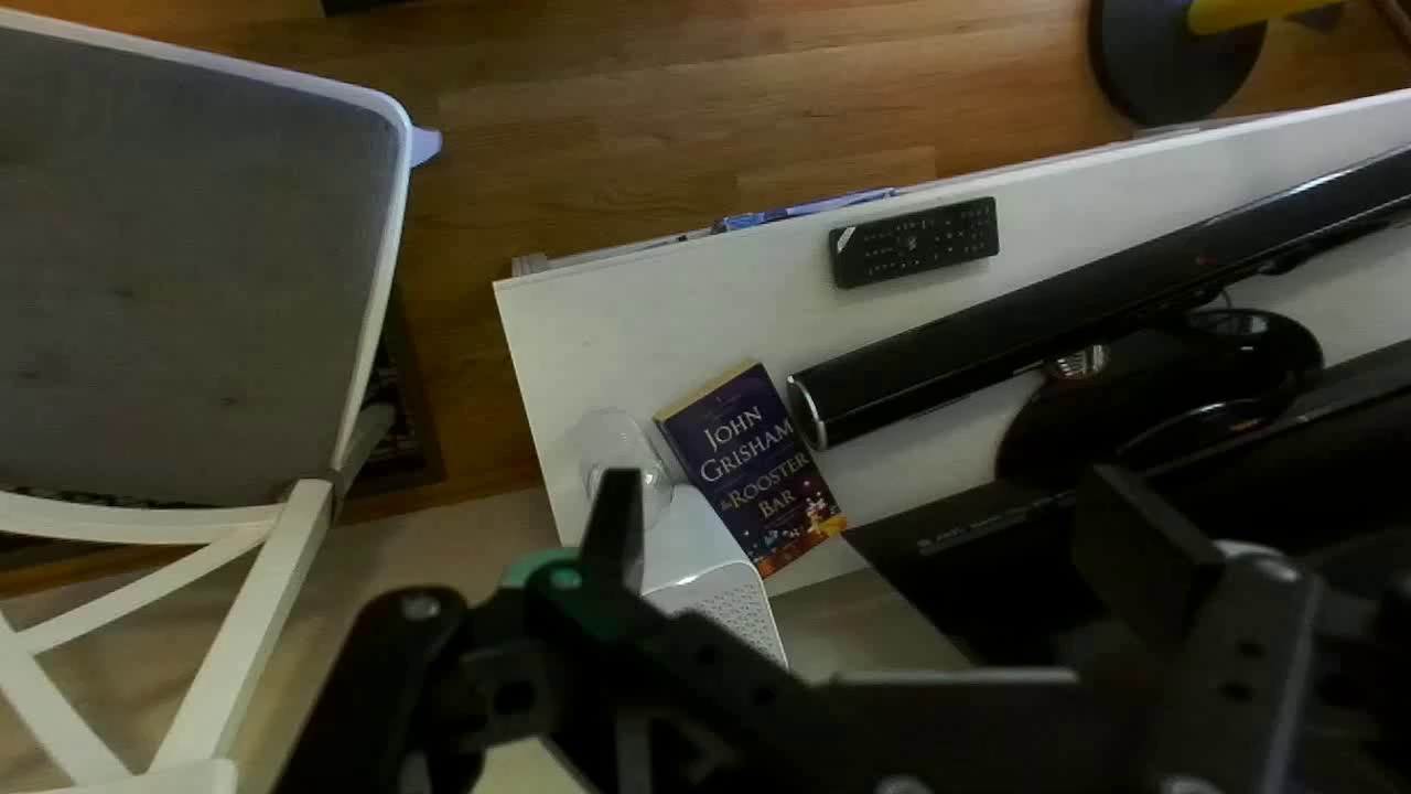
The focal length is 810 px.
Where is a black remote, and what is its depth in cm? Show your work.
Location: (915, 242)
Endpoints: (830, 261), (996, 225)
Size in pixels = sqrt((996 - 830)^2 + (261 - 225)^2) = 170 px
True size ≈ 16.2 cm
Depth = focal length * true size / size in pixels = 810 * 16.2 / 170 = 77.2 cm
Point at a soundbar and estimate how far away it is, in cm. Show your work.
Location: (1079, 308)
Endpoints: (1095, 261), (1123, 335)
Size in pixels = sqrt((1123 - 1095)^2 + (335 - 261)^2) = 79 px
True size ≈ 7.3 cm
Depth = focal length * true size / size in pixels = 810 * 7.3 / 79 = 74.8 cm
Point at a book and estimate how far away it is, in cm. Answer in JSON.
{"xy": [750, 464], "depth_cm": 74.2}
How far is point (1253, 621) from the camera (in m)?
0.10
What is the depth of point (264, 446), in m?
0.82
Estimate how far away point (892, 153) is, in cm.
138.8
